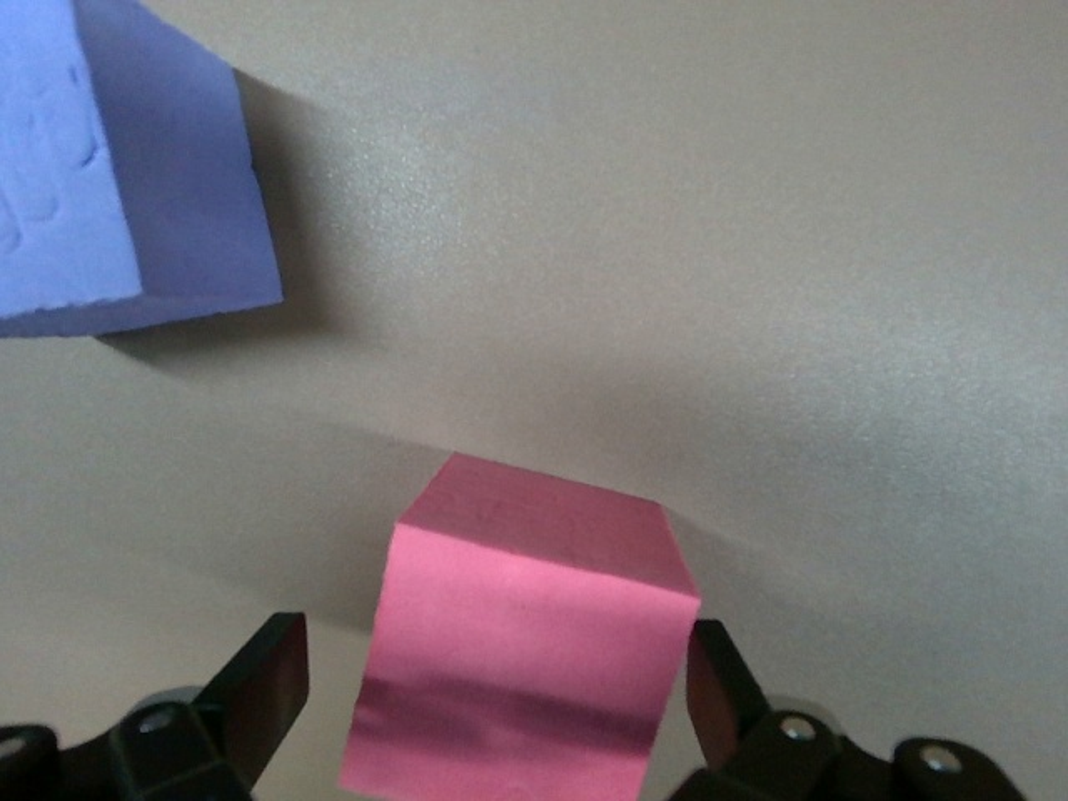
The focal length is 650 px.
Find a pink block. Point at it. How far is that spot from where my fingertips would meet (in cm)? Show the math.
Where the fingertips would meet: at (498, 652), depth ~ 16.4 cm
Pink block: at (539, 601), depth ~ 12.3 cm
Forward = object depth - fingertip depth = 12.3 - 16.4 = -4.1 cm
Right of the fingertips ~ 1.0 cm
Down from the fingertips ~ -2.5 cm
Distance = sqrt(forward**2 + right**2 + down**2) = sqrt((-4.1)**2 + 1.0**2 + (-2.5)**2) = 4.9 cm
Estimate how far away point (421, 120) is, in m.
0.17
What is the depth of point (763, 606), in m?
0.18
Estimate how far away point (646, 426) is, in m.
0.18
